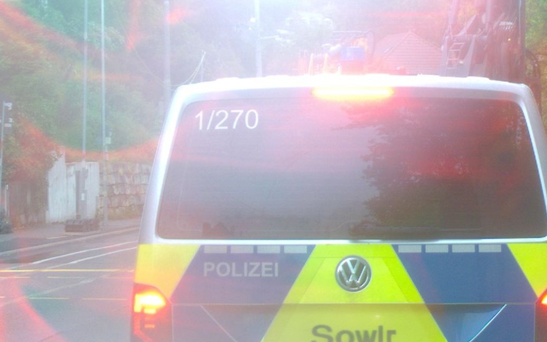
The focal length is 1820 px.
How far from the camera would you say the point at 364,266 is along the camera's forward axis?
22.8 ft

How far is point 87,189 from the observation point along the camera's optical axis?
162 ft

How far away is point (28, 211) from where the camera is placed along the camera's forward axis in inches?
1701

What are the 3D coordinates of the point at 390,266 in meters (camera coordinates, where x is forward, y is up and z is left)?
(6.96, -0.36, -0.45)

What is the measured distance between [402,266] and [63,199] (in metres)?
40.0

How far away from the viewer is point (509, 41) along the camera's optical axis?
56.5 metres

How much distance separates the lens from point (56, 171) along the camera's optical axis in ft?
146

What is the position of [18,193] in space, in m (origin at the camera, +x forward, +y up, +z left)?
(40.90, -0.50, 5.68)

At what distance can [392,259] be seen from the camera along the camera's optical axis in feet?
22.8

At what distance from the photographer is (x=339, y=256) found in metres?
6.98

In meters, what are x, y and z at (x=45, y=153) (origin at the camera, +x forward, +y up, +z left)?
(43.73, 0.41, 5.44)

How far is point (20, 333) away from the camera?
1702cm

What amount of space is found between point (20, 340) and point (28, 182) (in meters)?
27.0

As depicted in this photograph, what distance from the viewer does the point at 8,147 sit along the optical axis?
42808 millimetres

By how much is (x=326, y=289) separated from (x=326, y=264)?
0.34ft

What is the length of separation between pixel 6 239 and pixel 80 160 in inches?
475
